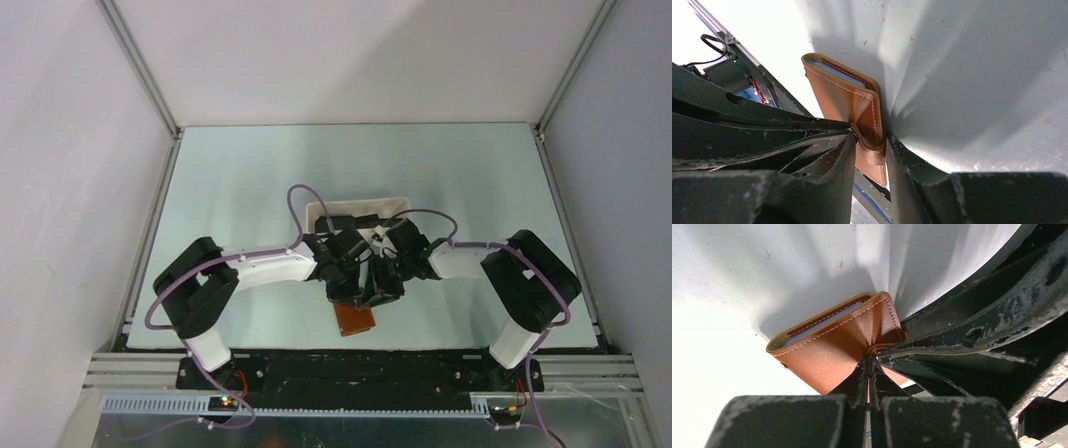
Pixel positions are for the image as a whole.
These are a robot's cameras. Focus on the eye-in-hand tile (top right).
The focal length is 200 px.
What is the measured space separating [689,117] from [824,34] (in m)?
0.09

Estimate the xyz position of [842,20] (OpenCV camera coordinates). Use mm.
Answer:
(-16, -52, 113)

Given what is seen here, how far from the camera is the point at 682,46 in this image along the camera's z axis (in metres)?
0.55

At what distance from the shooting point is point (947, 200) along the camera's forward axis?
0.127 feet

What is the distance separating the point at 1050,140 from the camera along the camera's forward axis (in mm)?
69

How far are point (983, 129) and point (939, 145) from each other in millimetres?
31

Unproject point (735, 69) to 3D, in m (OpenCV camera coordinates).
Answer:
(-0.247, -0.078, 0.361)

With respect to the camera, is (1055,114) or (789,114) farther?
(789,114)

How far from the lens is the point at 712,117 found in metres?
0.09

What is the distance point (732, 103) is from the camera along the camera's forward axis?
0.332 feet

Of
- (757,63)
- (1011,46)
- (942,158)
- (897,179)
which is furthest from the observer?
(757,63)

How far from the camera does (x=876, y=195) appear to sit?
10.00 inches

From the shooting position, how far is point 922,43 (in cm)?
8.4

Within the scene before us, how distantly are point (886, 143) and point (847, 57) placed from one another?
2.46 inches

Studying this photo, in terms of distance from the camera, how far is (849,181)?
9.9cm

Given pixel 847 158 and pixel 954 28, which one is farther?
pixel 847 158

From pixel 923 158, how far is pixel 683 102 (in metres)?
0.13
